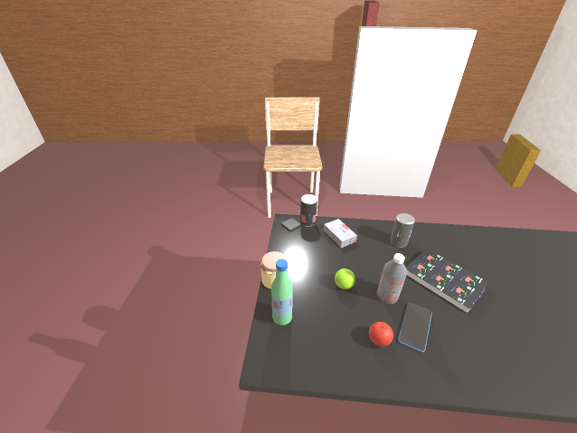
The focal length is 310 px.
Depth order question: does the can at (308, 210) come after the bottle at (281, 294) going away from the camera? Yep
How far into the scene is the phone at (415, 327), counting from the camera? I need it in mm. The camera is 899 mm from the phone at (415, 327).
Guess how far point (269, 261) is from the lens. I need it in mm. Close to 985 mm.
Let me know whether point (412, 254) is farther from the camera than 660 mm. Yep
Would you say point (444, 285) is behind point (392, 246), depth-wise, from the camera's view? Nope
